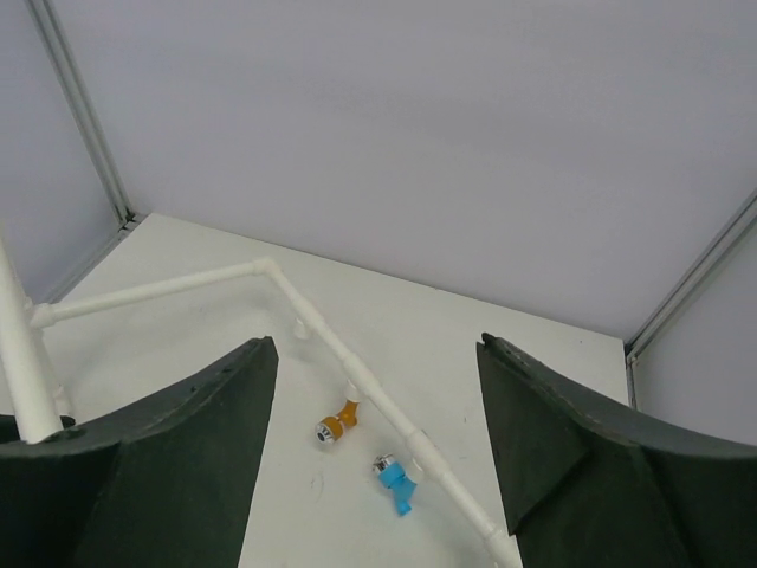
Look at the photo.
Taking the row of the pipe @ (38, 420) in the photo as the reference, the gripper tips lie above it.
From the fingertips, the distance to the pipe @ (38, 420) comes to 405 mm.
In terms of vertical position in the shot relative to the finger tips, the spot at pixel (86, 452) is further down.
